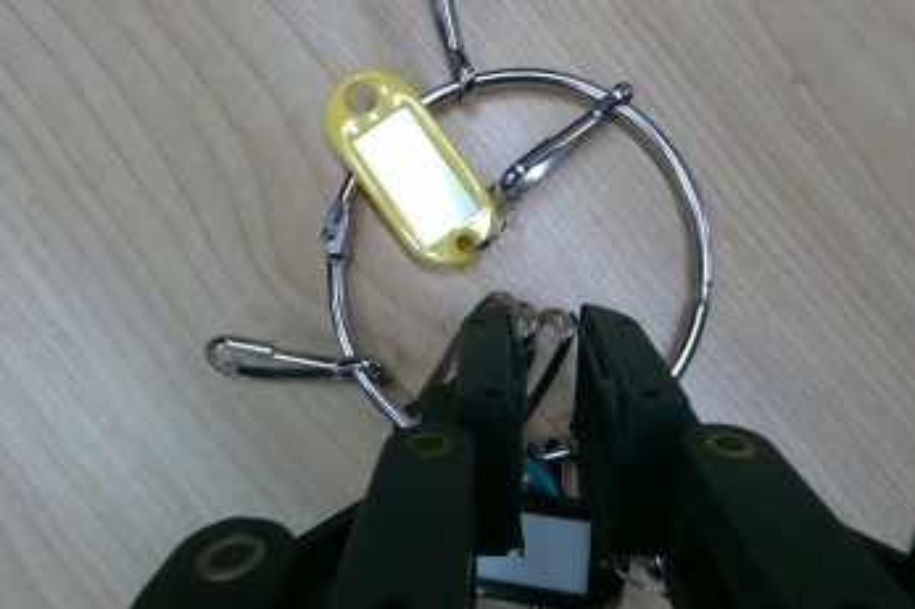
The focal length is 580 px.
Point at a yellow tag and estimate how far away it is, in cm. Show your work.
Location: (431, 199)
Edge pixels: (346, 79), (471, 256)
Size in the image = sqrt((471 - 346)^2 + (256 - 79)^2) = 217 px
Actual size ≈ 5.0 cm
Distance from the camera = focal length * actual size / size in the image = 580 * 5.0 / 217 = 13.4 cm
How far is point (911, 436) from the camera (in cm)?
12.7
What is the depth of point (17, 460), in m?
0.126
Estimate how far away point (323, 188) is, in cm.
13.2
